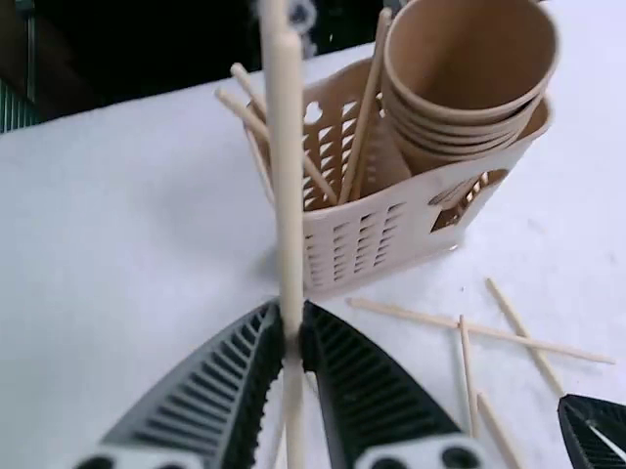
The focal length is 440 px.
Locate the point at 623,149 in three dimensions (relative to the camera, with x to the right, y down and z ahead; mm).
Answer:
(256, -64, 355)

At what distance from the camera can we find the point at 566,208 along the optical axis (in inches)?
13.51

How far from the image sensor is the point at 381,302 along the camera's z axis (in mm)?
328

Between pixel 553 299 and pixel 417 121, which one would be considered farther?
pixel 553 299

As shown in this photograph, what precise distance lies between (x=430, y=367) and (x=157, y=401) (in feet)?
0.855

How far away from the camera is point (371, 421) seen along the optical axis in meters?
0.088

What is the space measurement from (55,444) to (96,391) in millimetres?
43

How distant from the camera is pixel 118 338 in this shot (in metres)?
0.329

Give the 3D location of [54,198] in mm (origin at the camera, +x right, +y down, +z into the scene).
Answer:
(-203, -25, 364)

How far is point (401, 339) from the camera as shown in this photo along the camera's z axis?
0.319 meters

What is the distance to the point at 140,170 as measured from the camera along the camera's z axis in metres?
0.374

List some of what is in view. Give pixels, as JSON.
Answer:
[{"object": "basket", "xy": [390, 225]}, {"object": "cups", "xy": [469, 68]}]

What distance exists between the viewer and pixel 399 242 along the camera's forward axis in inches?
11.27

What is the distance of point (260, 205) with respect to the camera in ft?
1.182

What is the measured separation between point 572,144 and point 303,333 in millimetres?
331

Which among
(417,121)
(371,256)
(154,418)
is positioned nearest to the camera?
(154,418)

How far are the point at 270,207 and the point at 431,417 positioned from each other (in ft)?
0.931

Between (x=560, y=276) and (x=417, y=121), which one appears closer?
(x=417, y=121)
